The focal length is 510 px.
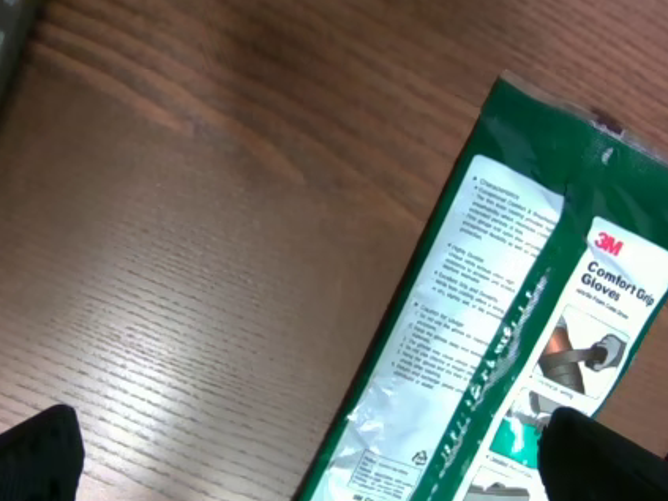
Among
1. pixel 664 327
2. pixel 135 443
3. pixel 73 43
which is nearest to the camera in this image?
pixel 73 43

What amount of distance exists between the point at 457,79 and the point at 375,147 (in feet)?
0.174

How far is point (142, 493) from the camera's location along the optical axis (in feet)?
0.851

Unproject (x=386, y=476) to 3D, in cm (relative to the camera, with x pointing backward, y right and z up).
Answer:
(-26.5, 2.7, -11.7)

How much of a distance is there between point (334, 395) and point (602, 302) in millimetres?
145

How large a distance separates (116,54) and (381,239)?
153mm

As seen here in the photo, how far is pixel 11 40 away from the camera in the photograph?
193 millimetres

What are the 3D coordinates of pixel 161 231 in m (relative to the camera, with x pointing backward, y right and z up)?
(-0.244, -0.083, 0.009)

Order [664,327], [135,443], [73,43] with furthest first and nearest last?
[664,327], [135,443], [73,43]

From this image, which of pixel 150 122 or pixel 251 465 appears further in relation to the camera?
pixel 251 465

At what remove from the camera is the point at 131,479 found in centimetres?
25.8

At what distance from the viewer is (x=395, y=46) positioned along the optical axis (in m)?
0.250

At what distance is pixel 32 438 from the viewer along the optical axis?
7.8 cm

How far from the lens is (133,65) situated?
23.2 cm

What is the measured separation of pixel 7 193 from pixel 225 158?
0.337 feet

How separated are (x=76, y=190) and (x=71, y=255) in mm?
31

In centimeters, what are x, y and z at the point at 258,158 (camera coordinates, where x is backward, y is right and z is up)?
(-24.7, -3.7, 4.4)

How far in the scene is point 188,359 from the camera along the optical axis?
0.833ft

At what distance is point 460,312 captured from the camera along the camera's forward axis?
0.260 meters

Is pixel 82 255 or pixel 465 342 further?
pixel 465 342

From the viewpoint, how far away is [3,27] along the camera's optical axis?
18.1cm

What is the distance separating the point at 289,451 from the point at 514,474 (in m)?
0.118

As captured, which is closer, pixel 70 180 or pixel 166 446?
pixel 70 180
